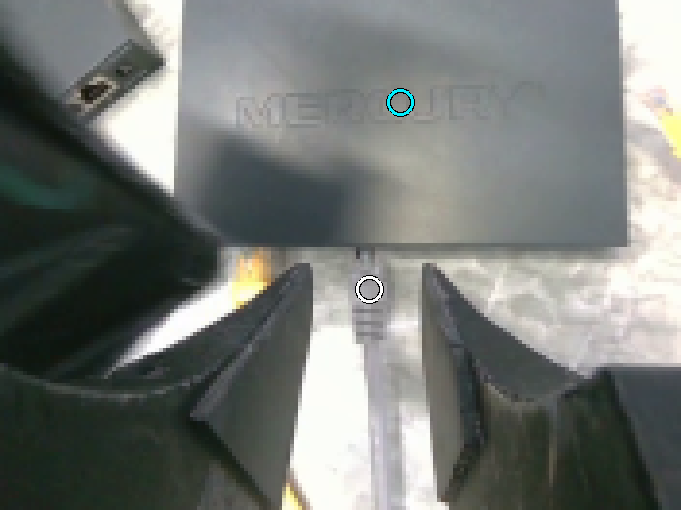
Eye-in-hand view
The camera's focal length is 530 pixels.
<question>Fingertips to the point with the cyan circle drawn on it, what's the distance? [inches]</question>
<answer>2.7 inches</answer>
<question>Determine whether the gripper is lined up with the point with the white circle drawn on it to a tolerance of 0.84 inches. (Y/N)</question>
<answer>N</answer>
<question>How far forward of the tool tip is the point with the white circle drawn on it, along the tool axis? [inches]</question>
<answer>0.7 inches</answer>
